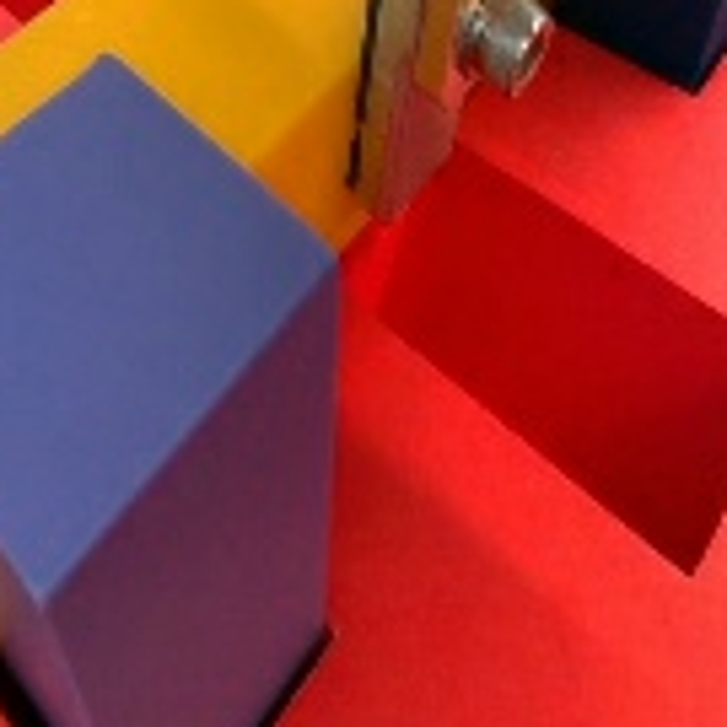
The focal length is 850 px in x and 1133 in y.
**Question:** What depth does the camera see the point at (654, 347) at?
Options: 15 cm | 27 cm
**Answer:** 15 cm

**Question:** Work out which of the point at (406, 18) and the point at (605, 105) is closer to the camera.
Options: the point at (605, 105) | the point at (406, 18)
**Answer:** the point at (406, 18)

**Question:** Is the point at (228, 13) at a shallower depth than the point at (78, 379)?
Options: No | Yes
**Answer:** No

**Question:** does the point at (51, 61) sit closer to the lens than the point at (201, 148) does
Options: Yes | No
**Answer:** No

